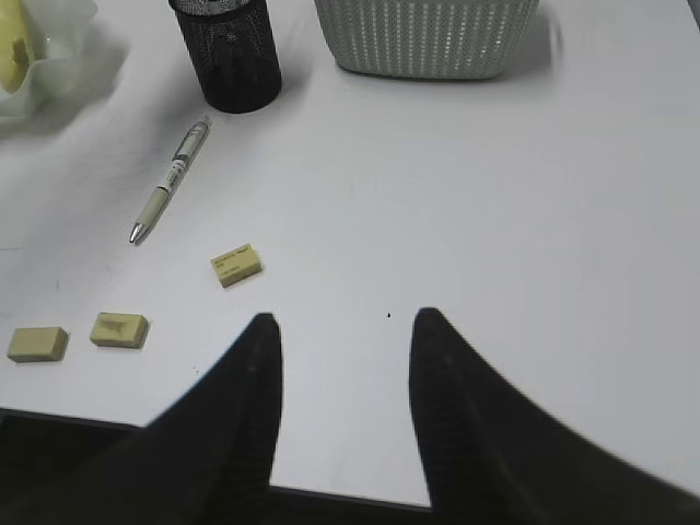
Operator: distance from the erasers @ (235, 266) to the loose pen @ (170, 181) in meters? Number only.
Robot: 0.109
Operator: How much further away from here is the spot at (93, 45) than the loose pen @ (170, 181) in meters? Number only.
Robot: 0.131
Operator: Give the depth of the holder @ (224, 56) relative to the camera. Answer in meters. Number only.
Robot: 0.451
Operator: What's the z-distance of the erasers @ (235, 266) from the camera in meters? Number only.
Robot: 0.383
